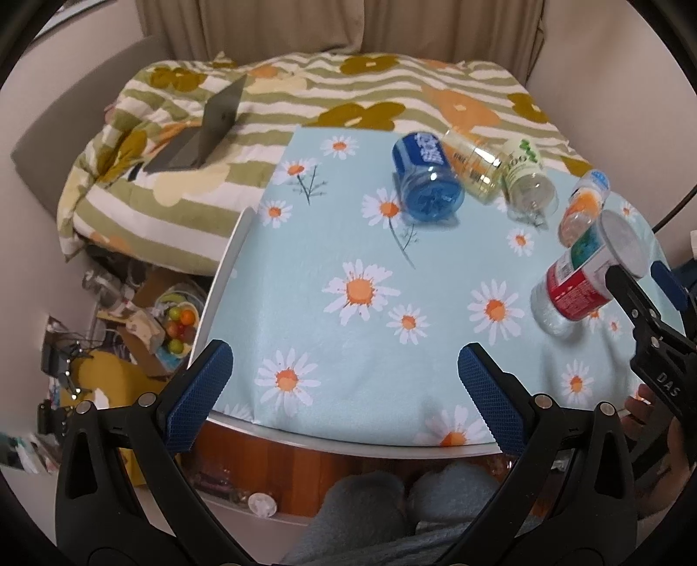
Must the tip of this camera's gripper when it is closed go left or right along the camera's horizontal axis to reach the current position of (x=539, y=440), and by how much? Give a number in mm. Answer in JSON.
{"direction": "right", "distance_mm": 52}

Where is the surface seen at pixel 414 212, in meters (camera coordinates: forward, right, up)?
(0.267, 0.070, 0.056)

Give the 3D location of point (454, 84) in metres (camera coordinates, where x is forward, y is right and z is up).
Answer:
(0.869, 0.452, 0.764)

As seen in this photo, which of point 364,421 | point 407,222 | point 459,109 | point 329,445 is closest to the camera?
point 329,445

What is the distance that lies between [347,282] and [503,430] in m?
0.192

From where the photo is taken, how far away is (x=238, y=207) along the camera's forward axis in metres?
0.600

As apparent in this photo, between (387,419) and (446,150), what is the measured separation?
0.964 ft

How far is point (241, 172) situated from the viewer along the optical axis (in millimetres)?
612

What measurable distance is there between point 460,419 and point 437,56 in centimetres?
165.4

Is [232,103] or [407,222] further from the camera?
[232,103]

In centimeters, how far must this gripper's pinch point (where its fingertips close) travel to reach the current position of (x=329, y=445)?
9.7

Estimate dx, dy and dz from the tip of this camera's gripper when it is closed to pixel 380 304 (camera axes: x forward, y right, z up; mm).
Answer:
(106, 31, 1)

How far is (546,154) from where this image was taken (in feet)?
1.697

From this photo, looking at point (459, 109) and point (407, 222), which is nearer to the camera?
point (407, 222)

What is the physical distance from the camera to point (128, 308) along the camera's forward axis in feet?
2.291

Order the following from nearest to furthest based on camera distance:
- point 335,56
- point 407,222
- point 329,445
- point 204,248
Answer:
1. point 329,445
2. point 407,222
3. point 204,248
4. point 335,56

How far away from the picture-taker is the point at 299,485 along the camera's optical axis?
2.174 feet

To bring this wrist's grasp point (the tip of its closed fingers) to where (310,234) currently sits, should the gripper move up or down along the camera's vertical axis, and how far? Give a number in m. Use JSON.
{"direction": "up", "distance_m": 0.068}

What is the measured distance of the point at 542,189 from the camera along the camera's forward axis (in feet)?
0.813

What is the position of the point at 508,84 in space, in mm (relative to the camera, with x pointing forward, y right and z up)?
(870, 756, 853)

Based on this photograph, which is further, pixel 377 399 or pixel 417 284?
pixel 417 284

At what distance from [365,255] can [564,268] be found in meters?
0.192

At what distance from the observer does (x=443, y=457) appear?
5.39 inches

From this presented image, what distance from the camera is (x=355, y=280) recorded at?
0.249 m

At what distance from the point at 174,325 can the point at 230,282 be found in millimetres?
766

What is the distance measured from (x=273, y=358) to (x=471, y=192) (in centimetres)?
29.0

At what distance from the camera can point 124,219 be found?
0.597m
